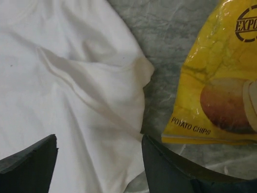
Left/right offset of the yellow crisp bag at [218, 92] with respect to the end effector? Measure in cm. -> right: 9.6
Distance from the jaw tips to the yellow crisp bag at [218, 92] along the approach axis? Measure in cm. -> 3.2
